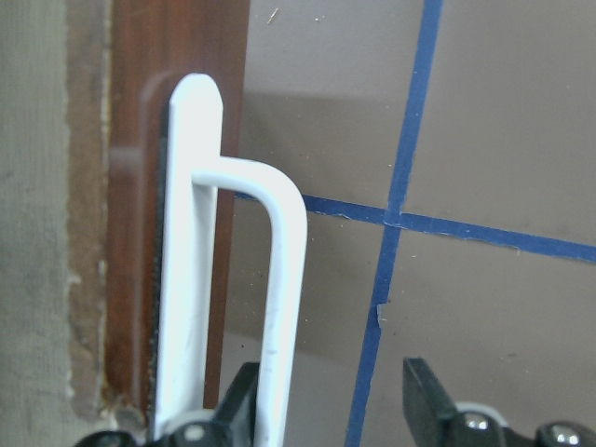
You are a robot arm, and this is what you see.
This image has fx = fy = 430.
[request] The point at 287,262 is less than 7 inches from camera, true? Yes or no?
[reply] yes
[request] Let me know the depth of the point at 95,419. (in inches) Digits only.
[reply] 5.1
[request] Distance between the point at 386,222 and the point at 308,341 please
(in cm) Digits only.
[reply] 9.4
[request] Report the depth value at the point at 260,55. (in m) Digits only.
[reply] 0.264
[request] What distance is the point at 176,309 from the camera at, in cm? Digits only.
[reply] 13.6
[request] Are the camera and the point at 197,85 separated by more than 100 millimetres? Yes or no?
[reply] yes
